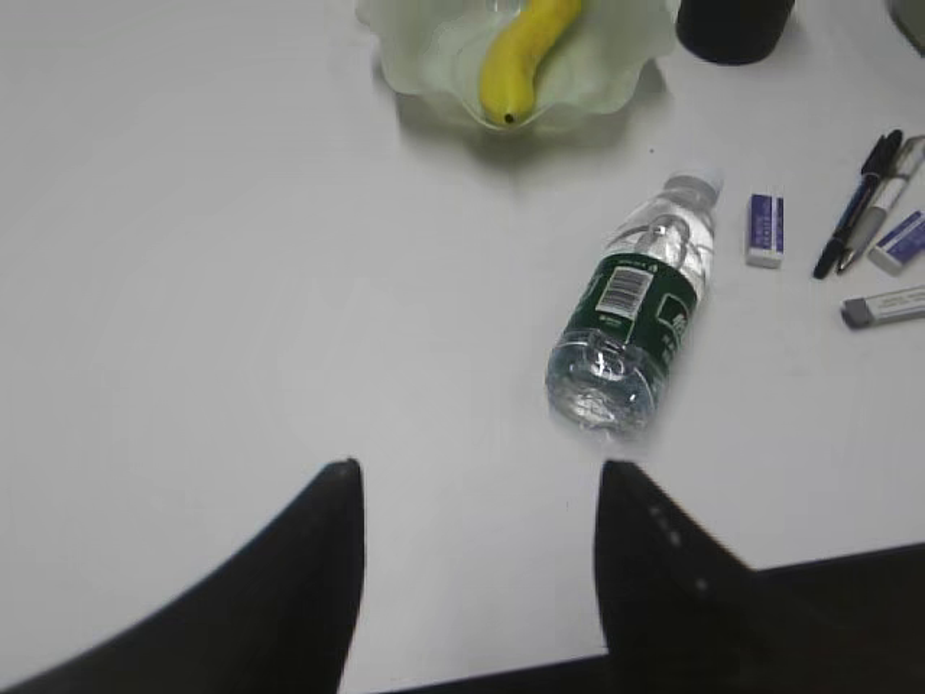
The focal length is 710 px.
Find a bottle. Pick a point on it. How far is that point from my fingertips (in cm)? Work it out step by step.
Where the fingertips would meet: at (477, 506), depth ≈ 12.0 cm
Bottle: at (636, 321), depth ≈ 35.3 cm
Ahead = object depth - fingertip depth = 35.3 - 12.0 = 23.3 cm
Right of the fingertips ≈ 8.3 cm
Down from the fingertips ≈ -3.0 cm
Straight-line distance = √(ahead² + right² + down²) = √(23.3² + 8.3² + (-3.0)²) = 24.9 cm
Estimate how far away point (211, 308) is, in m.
0.431
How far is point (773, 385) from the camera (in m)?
0.396
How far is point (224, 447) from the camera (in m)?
0.383
